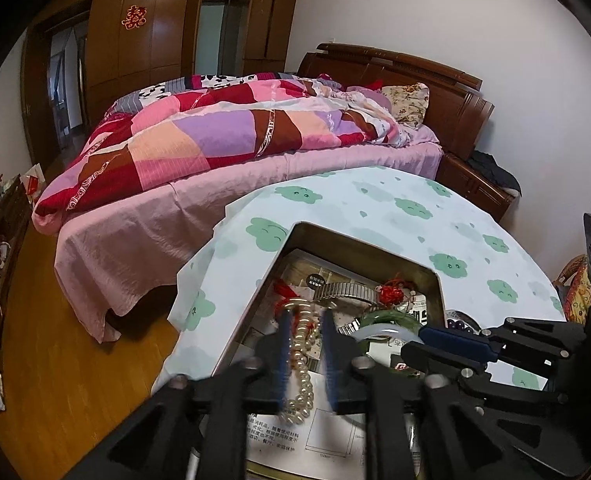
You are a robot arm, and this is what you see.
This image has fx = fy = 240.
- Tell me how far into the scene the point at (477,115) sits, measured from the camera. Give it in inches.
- Roughly 40.5 inches.
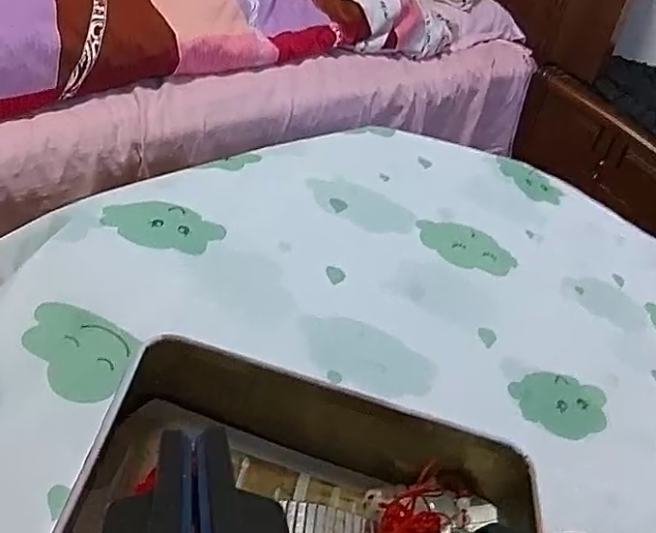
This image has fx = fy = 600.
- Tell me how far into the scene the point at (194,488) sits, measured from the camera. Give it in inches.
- Roughly 3.9 inches.
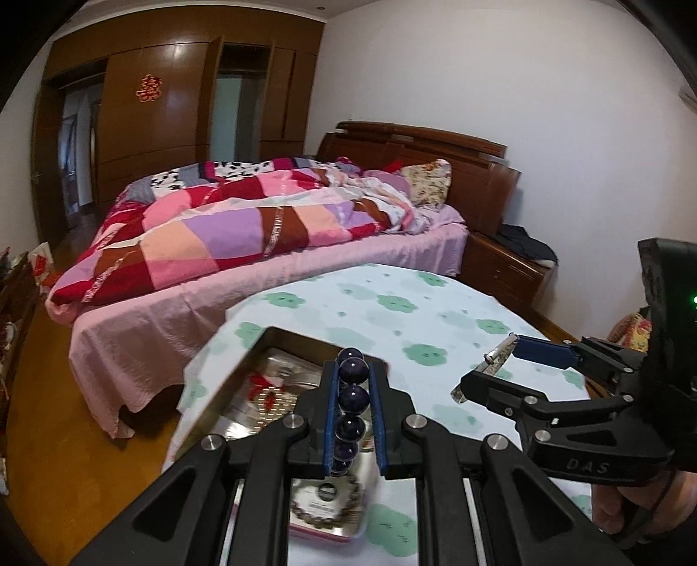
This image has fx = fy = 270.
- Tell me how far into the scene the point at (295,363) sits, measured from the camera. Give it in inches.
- Roughly 12.0 inches.
